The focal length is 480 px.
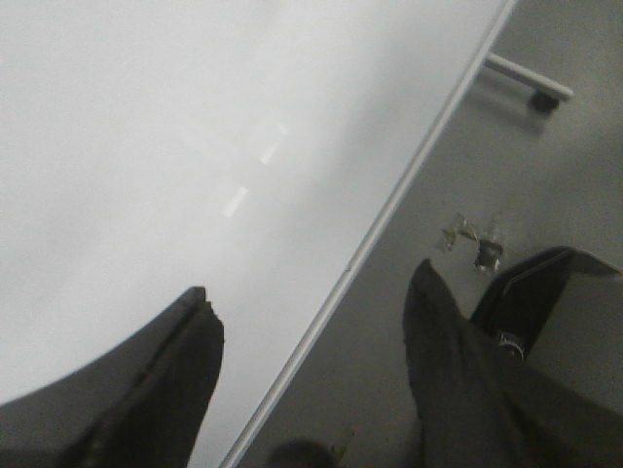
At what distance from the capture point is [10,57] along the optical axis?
23.0cm

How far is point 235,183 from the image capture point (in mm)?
336

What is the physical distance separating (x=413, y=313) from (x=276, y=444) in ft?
3.39

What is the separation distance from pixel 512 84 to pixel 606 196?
0.34 meters

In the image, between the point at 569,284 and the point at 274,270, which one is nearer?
the point at 274,270

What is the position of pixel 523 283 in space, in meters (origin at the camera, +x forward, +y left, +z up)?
(0.949, -0.417, -0.140)

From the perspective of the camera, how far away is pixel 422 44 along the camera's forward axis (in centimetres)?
42.0

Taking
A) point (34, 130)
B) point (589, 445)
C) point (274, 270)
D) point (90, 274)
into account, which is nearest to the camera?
point (589, 445)

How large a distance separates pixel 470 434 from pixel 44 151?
0.816 ft

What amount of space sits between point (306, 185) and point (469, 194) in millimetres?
851

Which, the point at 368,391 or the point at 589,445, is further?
the point at 368,391

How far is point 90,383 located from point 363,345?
3.422 ft

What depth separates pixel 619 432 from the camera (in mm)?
63

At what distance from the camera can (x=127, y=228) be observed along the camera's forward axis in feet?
0.96

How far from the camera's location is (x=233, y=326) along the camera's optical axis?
371 mm

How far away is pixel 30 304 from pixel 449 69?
390 millimetres

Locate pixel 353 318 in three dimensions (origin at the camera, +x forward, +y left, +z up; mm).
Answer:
(1093, -95, -242)

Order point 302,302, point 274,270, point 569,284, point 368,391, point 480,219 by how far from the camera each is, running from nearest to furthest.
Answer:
point 274,270, point 302,302, point 569,284, point 368,391, point 480,219

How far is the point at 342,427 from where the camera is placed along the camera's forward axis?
3.356 feet

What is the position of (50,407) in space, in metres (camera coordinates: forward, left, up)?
(0.067, 0.037, -0.027)

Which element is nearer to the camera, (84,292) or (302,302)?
(84,292)

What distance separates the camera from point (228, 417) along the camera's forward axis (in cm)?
39.8

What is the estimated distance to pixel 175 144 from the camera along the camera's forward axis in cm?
29.9
